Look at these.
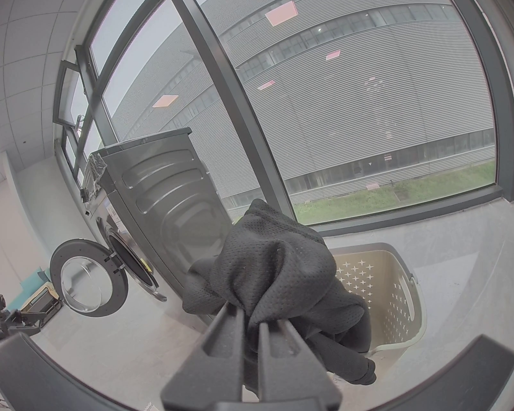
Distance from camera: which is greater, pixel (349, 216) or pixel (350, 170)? Pixel (349, 216)
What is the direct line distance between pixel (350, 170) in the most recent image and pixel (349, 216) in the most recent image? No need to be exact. Approximately 30 centimeters
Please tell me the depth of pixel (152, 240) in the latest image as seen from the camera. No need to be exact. Approximately 42 centimeters
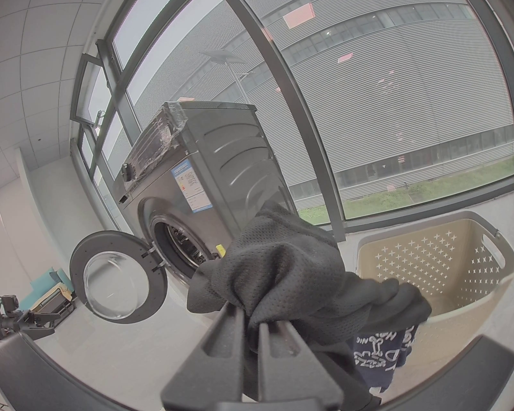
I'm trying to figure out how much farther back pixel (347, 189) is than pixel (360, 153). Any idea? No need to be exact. Approximately 12 centimeters
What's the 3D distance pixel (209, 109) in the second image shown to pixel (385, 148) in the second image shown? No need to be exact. Approximately 89 centimeters
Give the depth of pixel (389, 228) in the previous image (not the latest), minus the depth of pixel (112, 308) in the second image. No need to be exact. 28 centimeters
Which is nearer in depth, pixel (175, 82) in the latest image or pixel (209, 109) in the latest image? Pixel (209, 109) in the latest image
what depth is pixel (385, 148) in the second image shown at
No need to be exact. Approximately 74 centimeters
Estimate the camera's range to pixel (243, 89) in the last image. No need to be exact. Approximately 89 centimeters
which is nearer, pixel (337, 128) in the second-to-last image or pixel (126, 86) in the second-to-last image Pixel (337, 128) in the second-to-last image
